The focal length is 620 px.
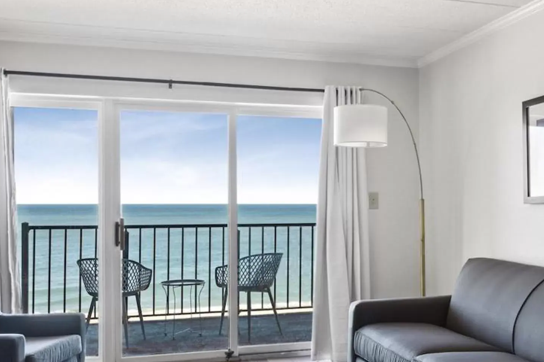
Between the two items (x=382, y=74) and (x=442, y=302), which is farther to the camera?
(x=382, y=74)

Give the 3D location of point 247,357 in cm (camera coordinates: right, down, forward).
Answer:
(-18, 140, 490)

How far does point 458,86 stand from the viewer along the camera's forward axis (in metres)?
4.50

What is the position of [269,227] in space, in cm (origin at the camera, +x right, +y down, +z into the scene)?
(0, 39, 527)

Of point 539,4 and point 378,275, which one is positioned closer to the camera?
point 539,4

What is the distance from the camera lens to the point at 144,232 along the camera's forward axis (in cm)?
498

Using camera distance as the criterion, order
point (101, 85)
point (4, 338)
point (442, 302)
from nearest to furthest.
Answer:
point (4, 338) < point (442, 302) < point (101, 85)

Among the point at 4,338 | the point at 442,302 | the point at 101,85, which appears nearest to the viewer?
the point at 4,338

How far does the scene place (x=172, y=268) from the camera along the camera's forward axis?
5.17 m

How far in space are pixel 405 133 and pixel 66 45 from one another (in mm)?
2667

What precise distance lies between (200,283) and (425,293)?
72.6 inches

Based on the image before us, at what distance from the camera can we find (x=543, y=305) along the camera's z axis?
9.66ft

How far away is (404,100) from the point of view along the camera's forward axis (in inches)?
203

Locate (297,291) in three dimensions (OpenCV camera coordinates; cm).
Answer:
(24, 100, 555)

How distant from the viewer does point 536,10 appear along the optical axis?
356 centimetres

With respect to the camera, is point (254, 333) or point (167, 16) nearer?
point (167, 16)

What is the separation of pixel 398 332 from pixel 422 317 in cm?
46

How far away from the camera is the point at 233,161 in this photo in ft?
16.2

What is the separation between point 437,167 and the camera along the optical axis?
4.85 meters

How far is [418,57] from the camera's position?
506 cm

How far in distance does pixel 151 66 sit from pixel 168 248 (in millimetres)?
1422

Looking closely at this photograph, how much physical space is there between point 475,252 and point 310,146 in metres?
1.64

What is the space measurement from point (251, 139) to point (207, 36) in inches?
34.9
